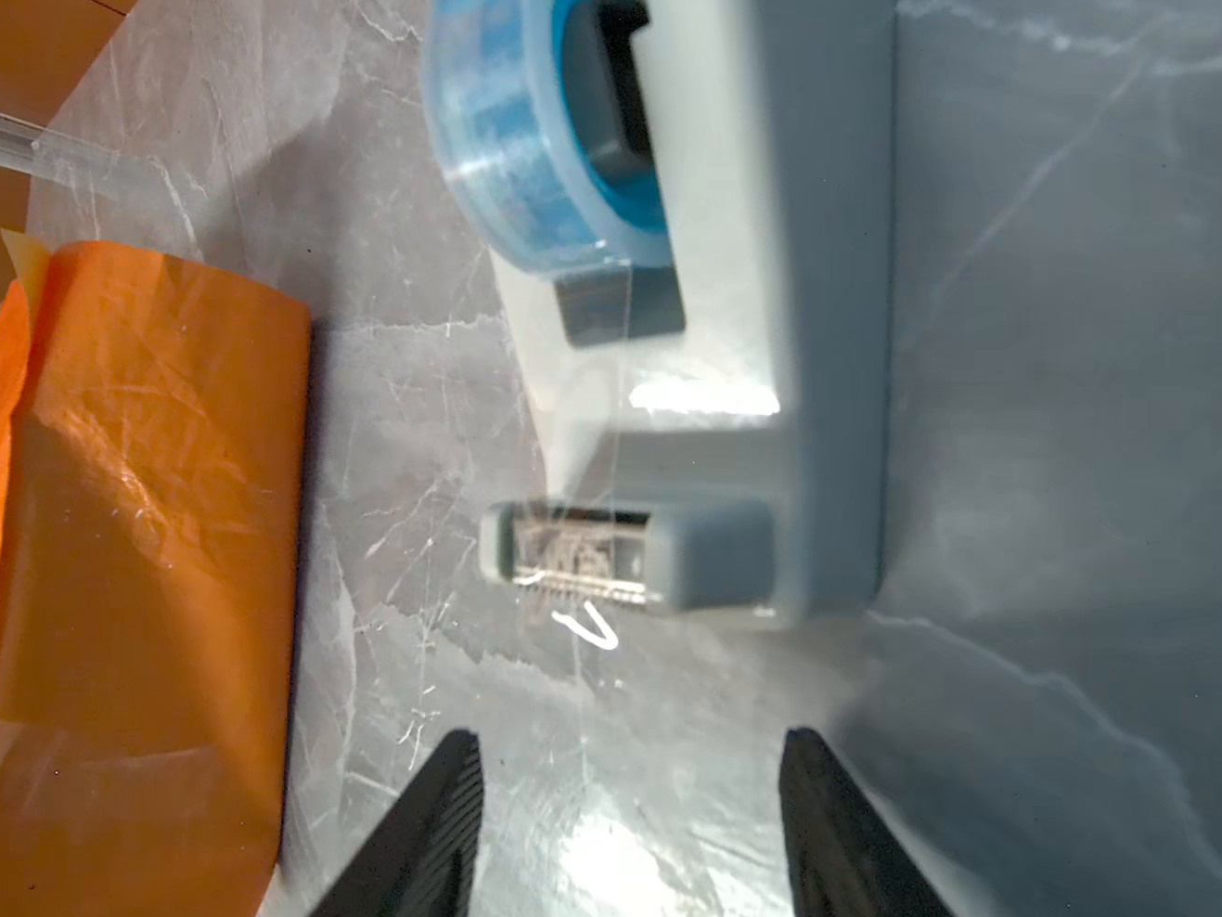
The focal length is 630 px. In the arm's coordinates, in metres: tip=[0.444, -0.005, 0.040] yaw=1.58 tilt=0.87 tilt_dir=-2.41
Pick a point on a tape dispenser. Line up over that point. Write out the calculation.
Tape dispenser: at (769, 300)
Spot straight below the gripper: (711, 712)
Gap right in the picture: about 0.031 m
Gap up in the picture: about 0.059 m
Picture right, in the arm's axes = (cos(yaw), sin(yaw)) = (cos(1.58), sin(1.58)) = (-0.009, 1.000)
Picture up, in the arm's axes = (-sin(yaw), cos(yaw)) = (-1.000, -0.009)
Move = gap right * picture right + gap up * picture up = 0.031 * (-0.009, 1.000) + 0.059 * (-1.000, -0.009) = (-0.059, 0.030) m
Goal = tip + move = (0.444, -0.005) + (-0.059, 0.030) = (0.385, 0.025) m
Length of the move = sqrt((-0.059)^2 + 0.030^2) = 0.066 m
Lined up to begin with (within 0.02 m)? 0.066 >= 0.02, so no
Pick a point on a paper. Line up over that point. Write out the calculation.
Paper: at (143, 541)
Spot straight below the gripper: (711, 712)
Gap right in the picture: about -0.164 m
Gap up in the picture: about 0.026 m
Picture right, in the arm's axes = (cos(yaw), sin(yaw)) = (cos(1.58), sin(1.58)) = (-0.009, 1.000)
Picture up, in the arm's axes = (-sin(yaw), cos(yaw)) = (-1.000, -0.009)
Move = gap right * picture right + gap up * picture up = -0.164 * (-0.009, 1.000) + 0.026 * (-1.000, -0.009) = (-0.025, -0.164) m
Goal = tip + move = (0.444, -0.005) + (-0.025, -0.164) = (0.419, -0.169) m
Length of the move = sqrt((-0.025)^2 + (-0.164)^2) = 0.166 m
Lined up to begin with (within 0.02 m)? 0.166 >= 0.02, so no
